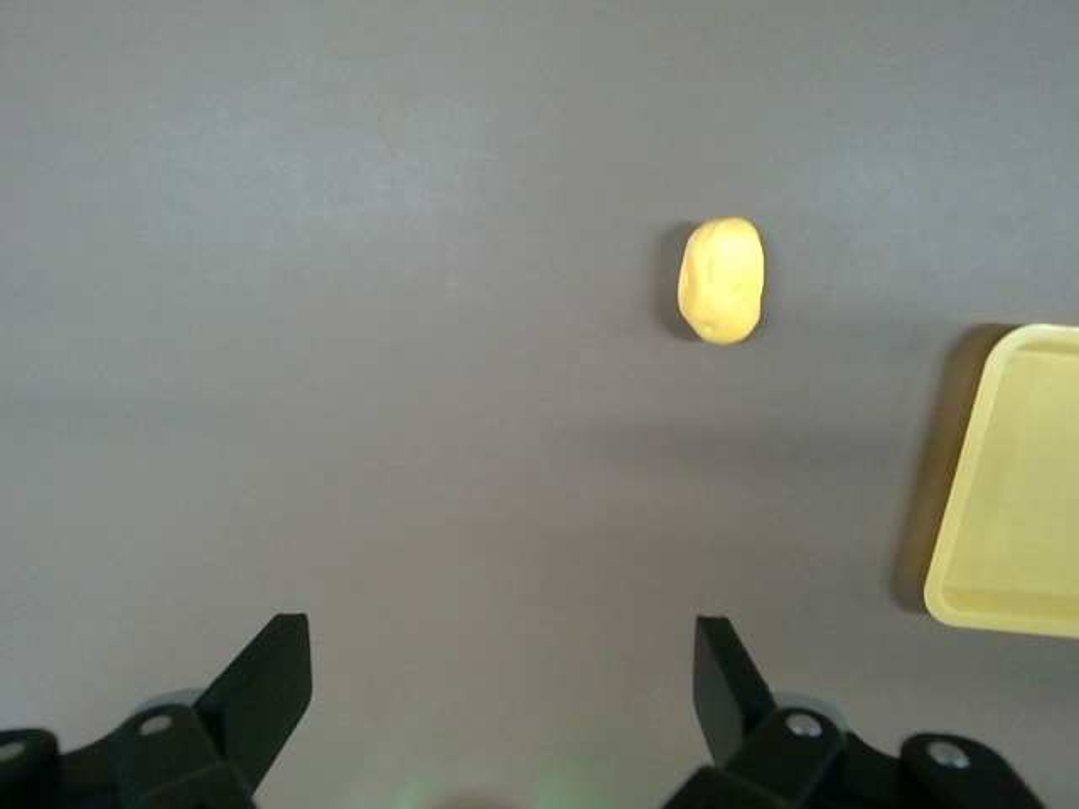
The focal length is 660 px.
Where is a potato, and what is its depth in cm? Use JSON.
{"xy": [724, 280], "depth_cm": 43.7}
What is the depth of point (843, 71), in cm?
44.6
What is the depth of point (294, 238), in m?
0.49
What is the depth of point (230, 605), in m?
0.56
